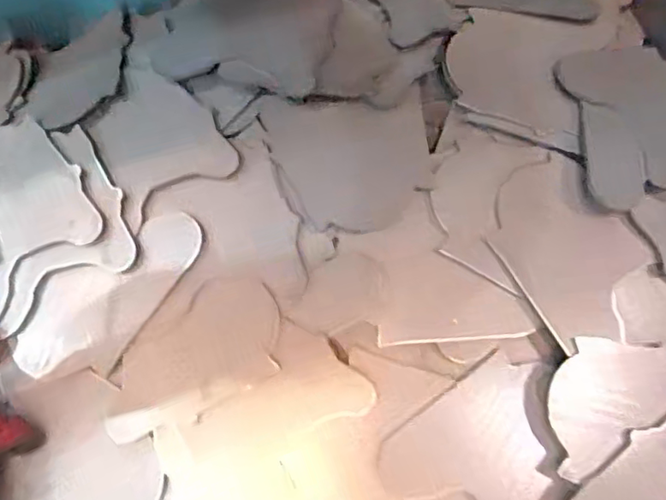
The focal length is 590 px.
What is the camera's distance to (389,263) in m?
0.42

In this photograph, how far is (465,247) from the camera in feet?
1.40

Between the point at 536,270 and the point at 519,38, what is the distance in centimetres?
19.6

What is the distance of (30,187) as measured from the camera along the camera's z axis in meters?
0.44

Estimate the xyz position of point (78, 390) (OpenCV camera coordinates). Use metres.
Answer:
(-0.177, 0.098, 0.408)

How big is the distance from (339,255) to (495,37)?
221mm

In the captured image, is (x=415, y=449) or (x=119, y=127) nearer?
(x=415, y=449)

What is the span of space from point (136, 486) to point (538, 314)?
29.9 centimetres

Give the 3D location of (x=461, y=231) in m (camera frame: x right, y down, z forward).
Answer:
(0.094, -0.013, 0.430)

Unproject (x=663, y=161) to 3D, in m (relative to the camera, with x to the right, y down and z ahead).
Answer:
(0.247, -0.066, 0.439)

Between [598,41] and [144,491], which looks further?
[598,41]

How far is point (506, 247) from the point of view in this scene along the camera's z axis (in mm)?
425

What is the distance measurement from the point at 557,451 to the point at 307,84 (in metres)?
0.32

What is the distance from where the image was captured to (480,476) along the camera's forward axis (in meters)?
0.40

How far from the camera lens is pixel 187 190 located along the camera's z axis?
0.44 metres

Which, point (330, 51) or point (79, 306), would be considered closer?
point (79, 306)

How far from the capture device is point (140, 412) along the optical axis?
402 mm

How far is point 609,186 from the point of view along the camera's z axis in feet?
1.40

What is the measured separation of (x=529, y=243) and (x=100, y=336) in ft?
1.02

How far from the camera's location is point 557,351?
407mm

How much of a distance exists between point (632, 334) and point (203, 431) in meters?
0.30
